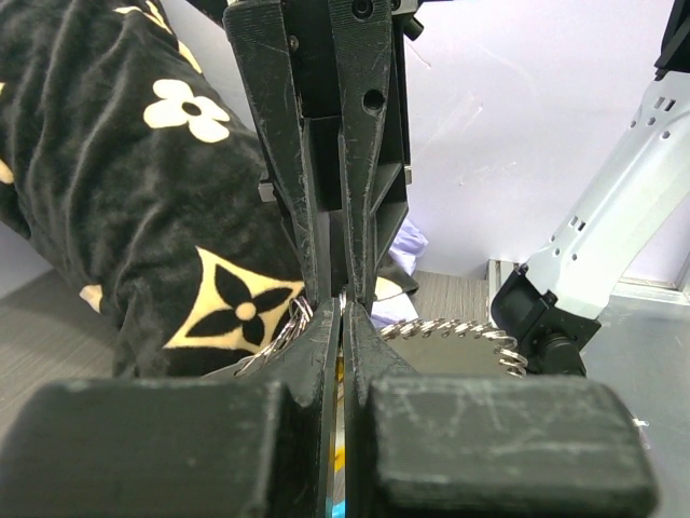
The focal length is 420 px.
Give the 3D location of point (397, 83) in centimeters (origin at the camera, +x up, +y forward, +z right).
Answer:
(7.2, 17.2, 2.1)

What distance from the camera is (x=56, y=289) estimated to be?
0.653m

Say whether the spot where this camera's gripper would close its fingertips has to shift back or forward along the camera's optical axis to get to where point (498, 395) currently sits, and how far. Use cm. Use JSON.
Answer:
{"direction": "back", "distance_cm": 11.6}

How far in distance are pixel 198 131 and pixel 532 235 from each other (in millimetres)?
533

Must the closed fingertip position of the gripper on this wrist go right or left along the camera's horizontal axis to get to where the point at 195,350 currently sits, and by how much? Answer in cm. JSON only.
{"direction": "left", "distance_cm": 14.8}

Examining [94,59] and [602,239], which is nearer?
[602,239]

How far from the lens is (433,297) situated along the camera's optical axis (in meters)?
0.633

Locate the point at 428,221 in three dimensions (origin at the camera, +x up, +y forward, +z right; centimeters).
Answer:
(6.8, 73.1, 14.4)

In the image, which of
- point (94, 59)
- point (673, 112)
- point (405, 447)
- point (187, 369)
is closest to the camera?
point (405, 447)

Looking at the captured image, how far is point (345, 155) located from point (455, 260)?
2.051 ft

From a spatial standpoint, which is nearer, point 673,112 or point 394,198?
point 394,198

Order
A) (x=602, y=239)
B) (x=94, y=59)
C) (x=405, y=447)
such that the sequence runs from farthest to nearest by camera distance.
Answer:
(x=94, y=59)
(x=602, y=239)
(x=405, y=447)

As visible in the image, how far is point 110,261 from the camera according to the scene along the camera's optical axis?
1.512 ft

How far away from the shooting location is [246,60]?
157 millimetres

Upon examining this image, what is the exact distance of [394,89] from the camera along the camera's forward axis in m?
0.171

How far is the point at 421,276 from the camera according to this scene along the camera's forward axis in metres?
0.682

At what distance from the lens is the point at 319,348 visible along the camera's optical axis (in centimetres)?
9.8

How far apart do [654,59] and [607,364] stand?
0.399 m

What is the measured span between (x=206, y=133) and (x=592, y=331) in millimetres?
453

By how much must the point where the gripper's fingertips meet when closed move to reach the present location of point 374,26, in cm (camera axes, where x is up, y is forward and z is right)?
(10.2, 0.2, 1.3)

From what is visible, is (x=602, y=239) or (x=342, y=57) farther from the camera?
(x=602, y=239)

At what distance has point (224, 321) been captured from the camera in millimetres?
434

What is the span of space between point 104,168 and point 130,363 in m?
0.213

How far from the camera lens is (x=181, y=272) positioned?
0.431 metres

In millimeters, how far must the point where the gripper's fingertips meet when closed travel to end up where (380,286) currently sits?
436

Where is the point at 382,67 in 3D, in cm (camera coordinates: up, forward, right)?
(7.2, 15.6, 1.4)

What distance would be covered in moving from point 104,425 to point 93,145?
508 mm
